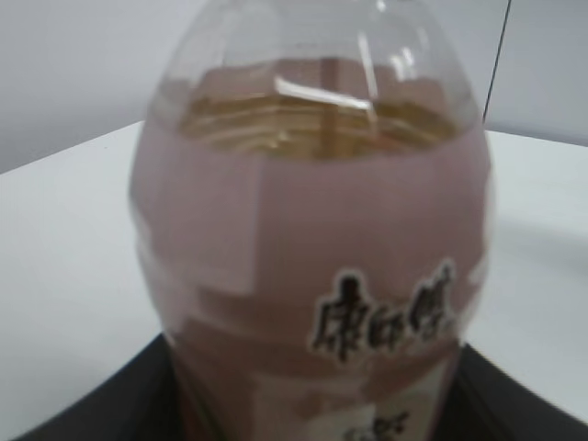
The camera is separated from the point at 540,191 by 16 inches.
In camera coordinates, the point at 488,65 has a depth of 21 inches.
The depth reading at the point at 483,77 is 21 inches.
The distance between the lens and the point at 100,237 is 12 inches.
